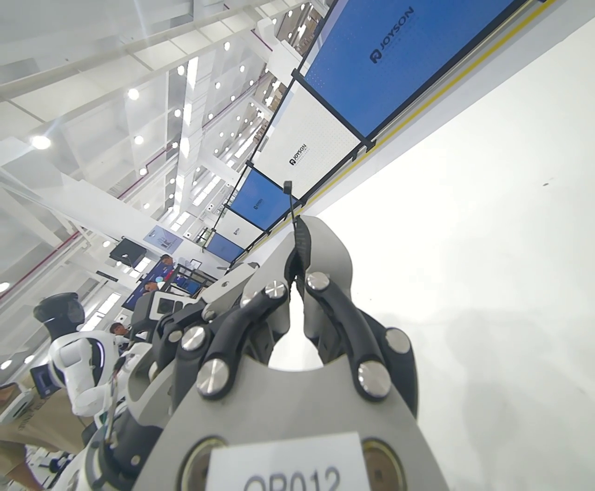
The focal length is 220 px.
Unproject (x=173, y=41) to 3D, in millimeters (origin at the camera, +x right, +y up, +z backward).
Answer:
(-3387, 5097, -5462)

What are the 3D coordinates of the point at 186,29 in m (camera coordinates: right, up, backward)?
(-3.146, 5.610, -5.673)

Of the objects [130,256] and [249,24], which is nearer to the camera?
[130,256]

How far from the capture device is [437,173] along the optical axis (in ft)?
0.993

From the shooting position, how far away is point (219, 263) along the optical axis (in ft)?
17.250

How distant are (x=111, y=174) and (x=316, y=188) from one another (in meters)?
6.912

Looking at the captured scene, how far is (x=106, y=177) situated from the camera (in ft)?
20.338

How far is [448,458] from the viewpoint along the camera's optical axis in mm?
138

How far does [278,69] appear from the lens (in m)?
6.513

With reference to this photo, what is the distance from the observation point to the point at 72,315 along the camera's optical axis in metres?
1.241

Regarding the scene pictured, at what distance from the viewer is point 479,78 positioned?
1.345 m

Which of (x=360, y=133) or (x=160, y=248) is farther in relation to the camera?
(x=160, y=248)

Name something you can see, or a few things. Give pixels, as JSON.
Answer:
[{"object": "zip tie", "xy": [290, 205]}]

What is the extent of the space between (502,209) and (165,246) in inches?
235.55

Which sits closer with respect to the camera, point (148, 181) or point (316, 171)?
point (316, 171)

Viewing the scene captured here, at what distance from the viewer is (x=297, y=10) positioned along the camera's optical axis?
701.7cm

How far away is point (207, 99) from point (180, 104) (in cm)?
85.6

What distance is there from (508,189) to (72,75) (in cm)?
733.2
